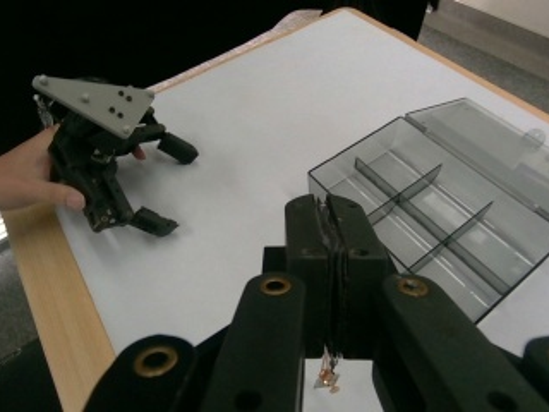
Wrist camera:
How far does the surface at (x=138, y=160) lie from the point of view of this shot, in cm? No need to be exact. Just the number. 44
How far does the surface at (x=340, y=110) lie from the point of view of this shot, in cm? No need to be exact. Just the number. 46
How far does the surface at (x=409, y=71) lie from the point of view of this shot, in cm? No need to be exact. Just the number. 49
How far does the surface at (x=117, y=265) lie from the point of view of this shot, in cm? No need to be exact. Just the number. 36
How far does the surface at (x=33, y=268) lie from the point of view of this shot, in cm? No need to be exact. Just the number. 39
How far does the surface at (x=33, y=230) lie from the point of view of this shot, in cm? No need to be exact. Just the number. 41
